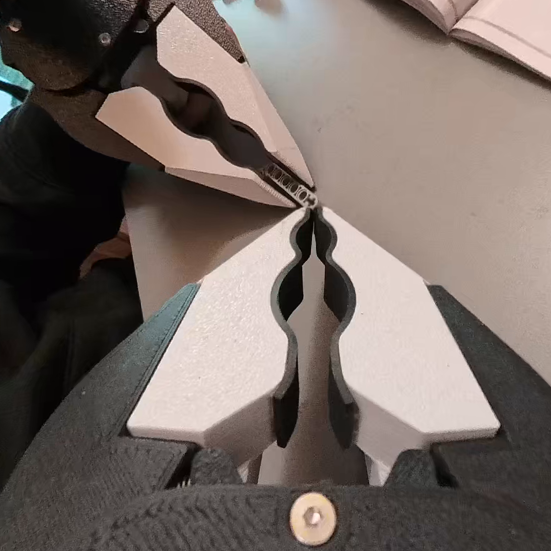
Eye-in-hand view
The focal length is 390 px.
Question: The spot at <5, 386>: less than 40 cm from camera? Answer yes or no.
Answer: yes

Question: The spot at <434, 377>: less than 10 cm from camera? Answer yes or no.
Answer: yes

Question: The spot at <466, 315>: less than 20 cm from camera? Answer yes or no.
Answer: yes

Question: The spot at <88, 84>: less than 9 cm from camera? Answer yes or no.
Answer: no

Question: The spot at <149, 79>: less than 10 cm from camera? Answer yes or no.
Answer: no

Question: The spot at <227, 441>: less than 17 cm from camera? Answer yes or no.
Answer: yes

